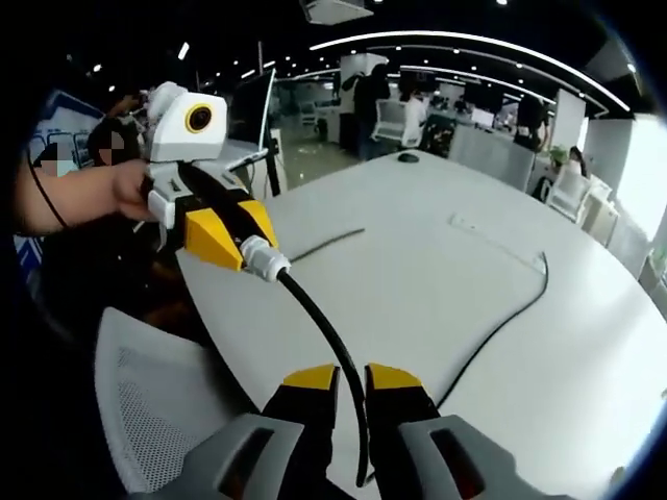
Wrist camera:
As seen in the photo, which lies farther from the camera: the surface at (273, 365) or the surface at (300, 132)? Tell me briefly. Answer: the surface at (300, 132)
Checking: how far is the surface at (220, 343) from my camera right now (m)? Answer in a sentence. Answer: Its depth is about 0.286 m.
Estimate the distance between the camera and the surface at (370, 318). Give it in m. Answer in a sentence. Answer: It's 0.327 m away.
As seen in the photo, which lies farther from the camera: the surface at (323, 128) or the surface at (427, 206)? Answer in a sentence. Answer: The surface at (323, 128) is further.
